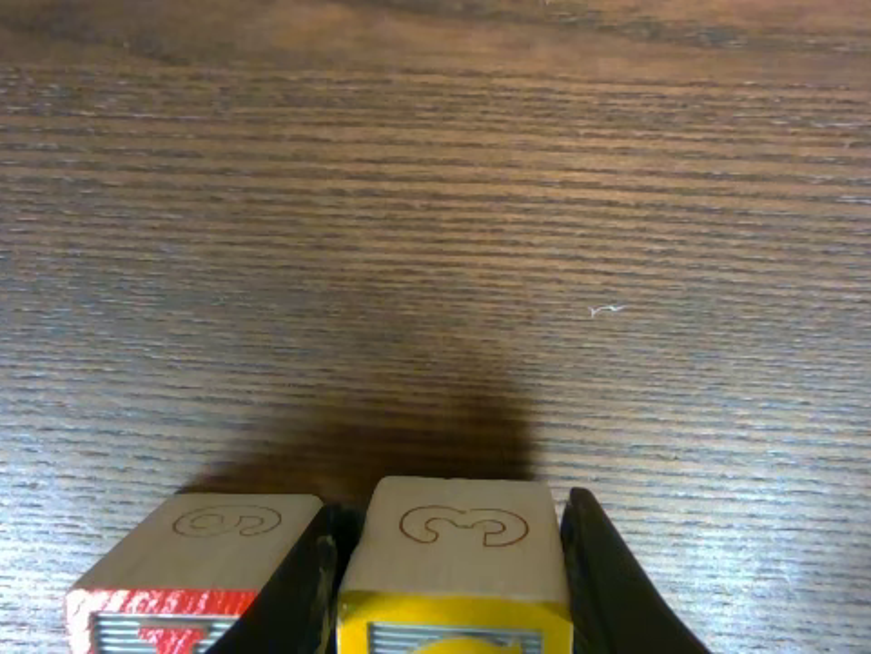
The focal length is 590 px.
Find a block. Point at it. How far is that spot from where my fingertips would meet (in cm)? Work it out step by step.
Where the fingertips would meet: pixel (437, 536), depth ~ 9.5 cm
Block: pixel (456, 580), depth ~ 7.4 cm
Forward = object depth - fingertip depth = 7.4 - 9.5 = -2.1 cm
Right of the fingertips ~ 0.3 cm
Down from the fingertips ~ -0.2 cm
Distance = sqrt(forward**2 + right**2 + down**2) = sqrt((-2.1)**2 + 0.3**2 + (-0.2)**2) = 2.1 cm
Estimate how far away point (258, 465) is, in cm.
11.0
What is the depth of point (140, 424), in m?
0.110
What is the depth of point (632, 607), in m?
0.062
